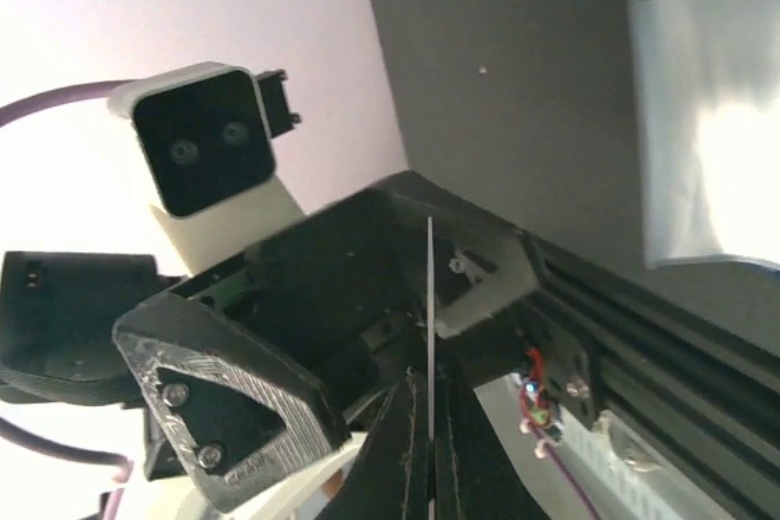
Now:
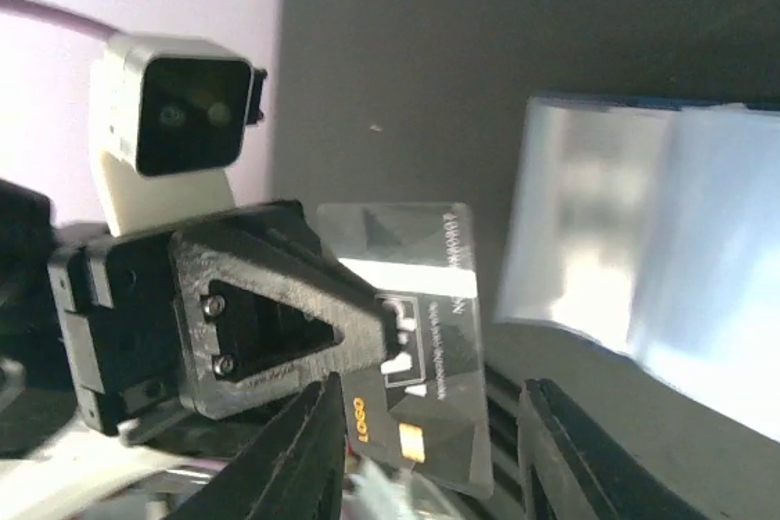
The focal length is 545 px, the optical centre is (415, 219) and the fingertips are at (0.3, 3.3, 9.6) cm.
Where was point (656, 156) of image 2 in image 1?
out of view
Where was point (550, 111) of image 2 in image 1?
[658, 6]
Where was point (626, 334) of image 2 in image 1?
out of view
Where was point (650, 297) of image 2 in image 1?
out of view
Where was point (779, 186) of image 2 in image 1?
out of view
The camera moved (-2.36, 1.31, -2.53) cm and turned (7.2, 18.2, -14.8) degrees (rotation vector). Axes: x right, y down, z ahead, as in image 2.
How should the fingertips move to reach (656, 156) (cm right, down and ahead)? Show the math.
Same point in image 1: out of view, so can't triangulate
Estimated depth ≈ 19.8 cm
Right of the camera = (x - centre x) × depth / focal length = (656 - 415) × 19.8 / 545 = 8.8 cm
Down from the camera = (y - centre y) × depth / focal length = (156 - 219) × 19.8 / 545 = -2.3 cm
Offset = (right, down, depth) - fingertips = (8.8, -2.3, 19.8) - (0.3, 3.3, 9.6) = (8.5, -5.6, 10.2) cm
Between the fingers? no
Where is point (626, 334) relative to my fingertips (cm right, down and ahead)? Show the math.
Same point in image 1: out of view, so can't triangulate
Estimated depth ≈ 21.0 cm
Right of the camera = (x - centre x) × depth / focal length = (626 - 415) × 21.0 / 545 = 8.1 cm
Down from the camera = (y - centre y) × depth / focal length = (334 - 219) × 21.0 / 545 = 4.4 cm
Offset = (right, down, depth) - fingertips = (8.1, 4.4, 21.0) - (0.3, 3.3, 9.6) = (7.8, 1.1, 11.4) cm
Between the fingers? no
